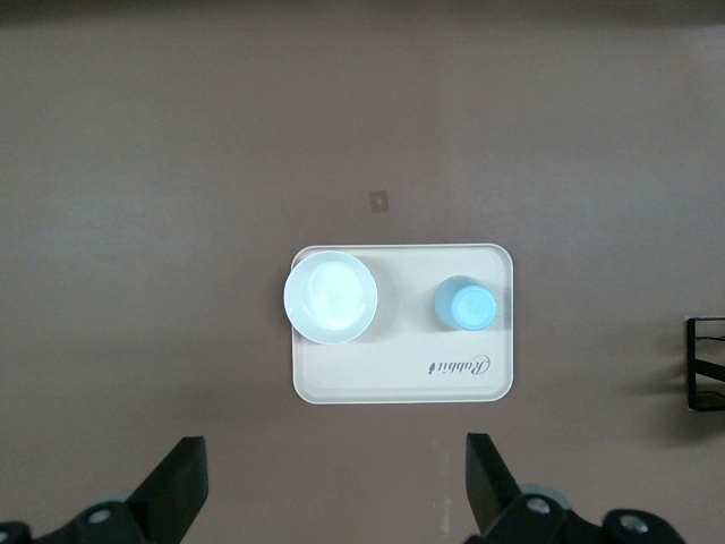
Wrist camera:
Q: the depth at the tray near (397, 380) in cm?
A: About 61.7 centimetres.
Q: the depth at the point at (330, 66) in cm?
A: About 60.5 centimetres.
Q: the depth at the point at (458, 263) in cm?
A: About 61.2 centimetres.
